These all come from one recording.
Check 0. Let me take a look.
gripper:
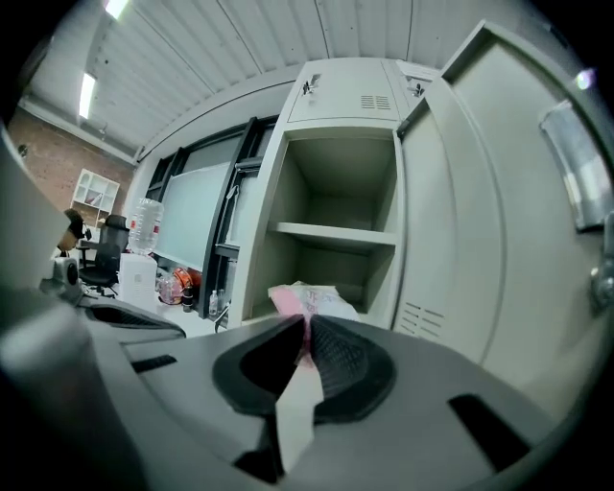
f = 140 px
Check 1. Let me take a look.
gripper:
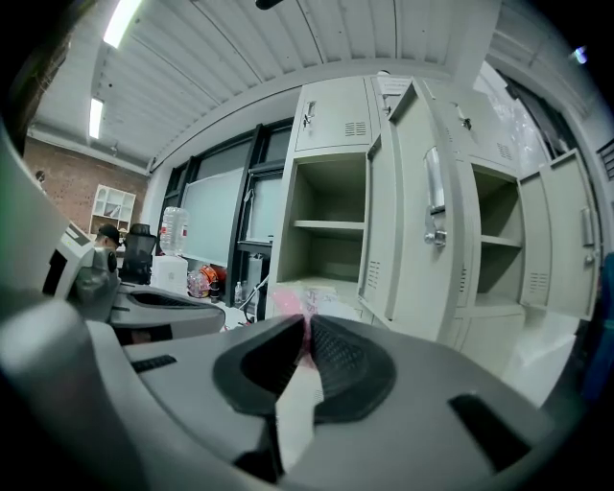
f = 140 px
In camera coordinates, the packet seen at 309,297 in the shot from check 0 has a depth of 13.4 centimeters.
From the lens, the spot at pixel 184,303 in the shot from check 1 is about 11.5 centimeters away.
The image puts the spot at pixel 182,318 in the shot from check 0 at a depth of 95.1 centimeters.
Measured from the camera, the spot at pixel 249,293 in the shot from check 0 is 25.5 centimeters away.
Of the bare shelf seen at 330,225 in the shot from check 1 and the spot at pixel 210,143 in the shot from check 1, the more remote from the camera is the spot at pixel 210,143 in the shot from check 1.
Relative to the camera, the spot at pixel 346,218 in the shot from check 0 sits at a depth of 61.0 centimeters.
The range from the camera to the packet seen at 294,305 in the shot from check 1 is 13.3 centimeters.
